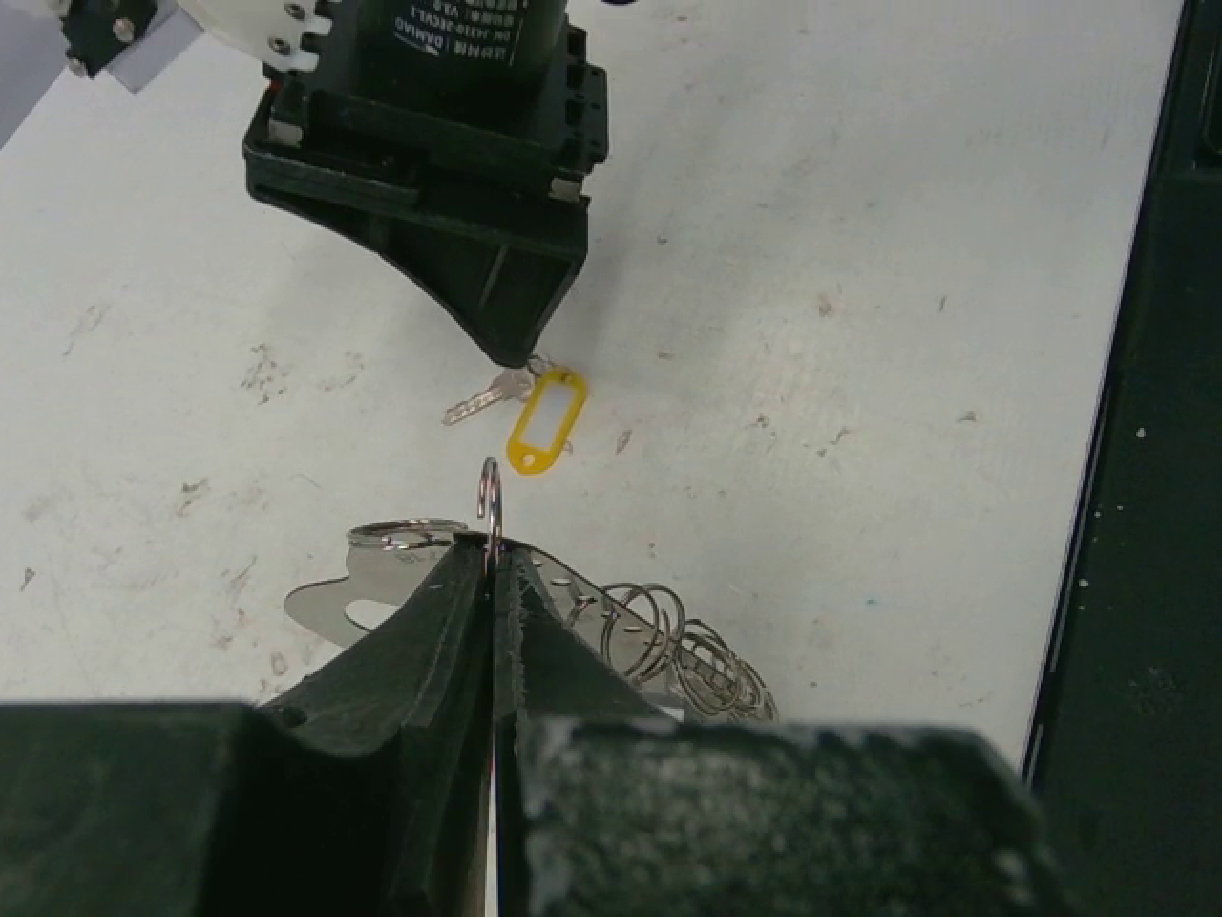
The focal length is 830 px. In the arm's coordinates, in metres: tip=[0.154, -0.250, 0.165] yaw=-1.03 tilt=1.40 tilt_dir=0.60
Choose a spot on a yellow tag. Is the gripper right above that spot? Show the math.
Yellow tag: pixel (539, 438)
Spot straight below the gripper: (644, 732)
Offset right in the image ≈ -0.036 m
Offset up in the image ≈ 0.121 m
Image right, in the arm's axes = (cos(yaw), sin(yaw)) = (cos(-1.03), sin(-1.03)) = (0.515, -0.857)
Image up, in the arm's axes = (-sin(yaw), cos(yaw)) = (0.857, 0.515)
Move = offset right * image right + offset up * image up = -0.036 * (0.515, -0.857) + 0.121 * (0.857, 0.515) = (0.085, 0.093) m
New position = tip + move = (0.154, -0.250) + (0.085, 0.093) = (0.239, -0.157) m
Length of the move = sqrt(0.085^2 + 0.093^2) = 0.126 m
Lined up (within 0.02 m)? 0.126 >= 0.02, so no
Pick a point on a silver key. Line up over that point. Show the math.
Silver key: pixel (510, 386)
Spot straight below the gripper: (644, 732)
Offset right in the image ≈ -0.049 m
Offset up in the image ≈ 0.148 m
Image right, in the arm's axes = (cos(yaw), sin(yaw)) = (cos(-1.03), sin(-1.03)) = (0.515, -0.857)
Image up, in the arm's axes = (-sin(yaw), cos(yaw)) = (0.857, 0.515)
Move = offset right * image right + offset up * image up = -0.049 * (0.515, -0.857) + 0.148 * (0.857, 0.515) = (0.102, 0.118) m
New position = tip + move = (0.154, -0.250) + (0.102, 0.118) = (0.256, -0.132) m
Length of the move = sqrt(0.102^2 + 0.118^2) = 0.156 m
Lined up already (within 0.02 m)? 0.156 >= 0.02, so no
